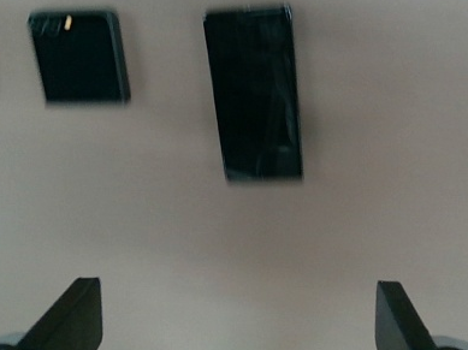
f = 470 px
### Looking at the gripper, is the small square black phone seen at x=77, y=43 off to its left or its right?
left

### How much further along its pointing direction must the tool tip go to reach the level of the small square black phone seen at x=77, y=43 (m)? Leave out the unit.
0.231

